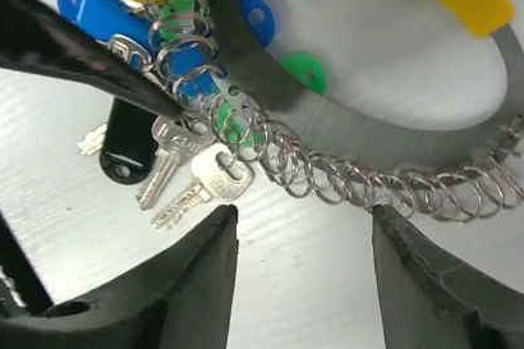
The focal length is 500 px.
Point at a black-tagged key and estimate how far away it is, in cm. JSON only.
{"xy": [127, 151], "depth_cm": 20.9}
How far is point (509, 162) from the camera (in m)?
0.193
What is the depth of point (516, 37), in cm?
18.2
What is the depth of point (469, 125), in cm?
19.2
